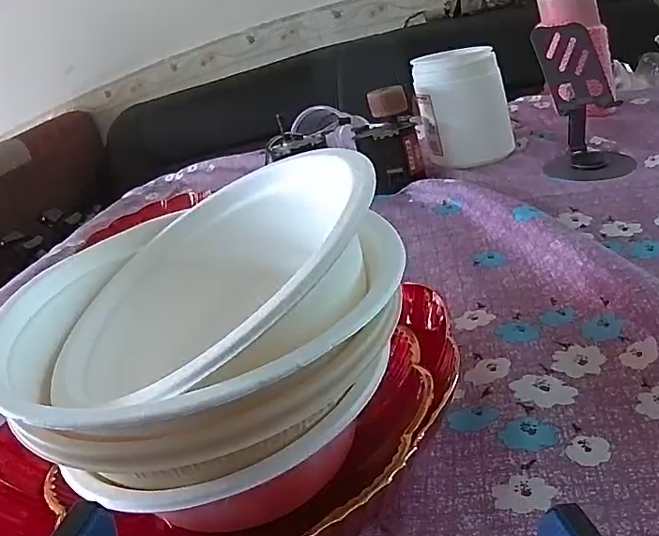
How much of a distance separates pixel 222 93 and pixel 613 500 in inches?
68.93

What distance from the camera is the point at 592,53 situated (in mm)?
439

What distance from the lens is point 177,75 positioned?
1.92 metres

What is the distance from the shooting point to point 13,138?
5.412 feet

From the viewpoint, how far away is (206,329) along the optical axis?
219mm

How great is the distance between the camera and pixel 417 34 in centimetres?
155.3

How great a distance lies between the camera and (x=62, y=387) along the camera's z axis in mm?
183

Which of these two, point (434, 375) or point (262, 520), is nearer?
point (262, 520)

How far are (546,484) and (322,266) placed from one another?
0.376 feet

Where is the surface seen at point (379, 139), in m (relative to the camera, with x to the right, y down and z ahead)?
(0.044, -0.115, 0.507)

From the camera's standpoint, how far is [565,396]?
220mm

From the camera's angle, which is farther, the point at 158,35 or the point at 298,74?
the point at 158,35

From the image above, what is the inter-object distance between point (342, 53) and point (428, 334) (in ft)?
5.09

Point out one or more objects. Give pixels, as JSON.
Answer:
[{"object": "stacked bowls", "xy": [194, 346]}]

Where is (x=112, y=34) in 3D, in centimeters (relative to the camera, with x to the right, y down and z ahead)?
(-78.4, -88.1, 189.9)

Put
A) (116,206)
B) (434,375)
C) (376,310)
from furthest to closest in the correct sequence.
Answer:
(116,206)
(434,375)
(376,310)

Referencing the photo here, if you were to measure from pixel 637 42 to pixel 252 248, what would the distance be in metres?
1.54

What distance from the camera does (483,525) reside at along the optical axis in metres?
0.17
